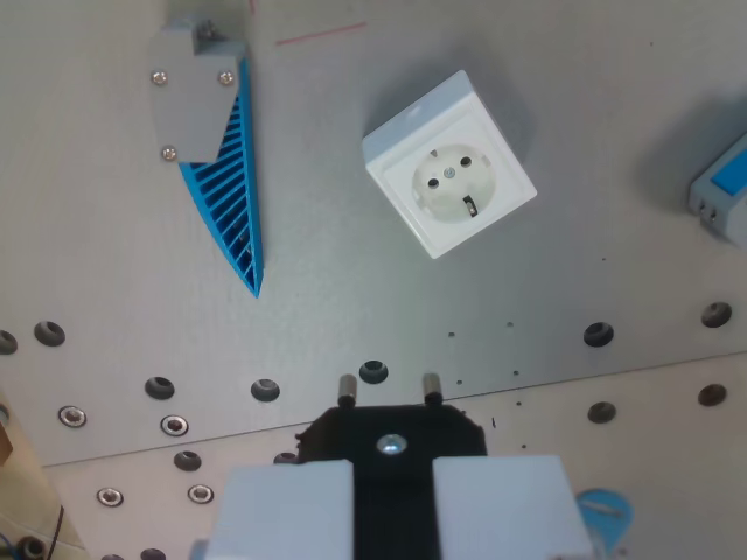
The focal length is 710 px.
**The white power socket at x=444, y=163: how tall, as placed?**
About 5.1 centimetres

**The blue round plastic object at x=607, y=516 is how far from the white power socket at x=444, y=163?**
About 30.4 centimetres

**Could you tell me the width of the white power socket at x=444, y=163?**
About 5.9 centimetres

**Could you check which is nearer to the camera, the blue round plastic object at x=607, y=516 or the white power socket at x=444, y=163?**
The white power socket

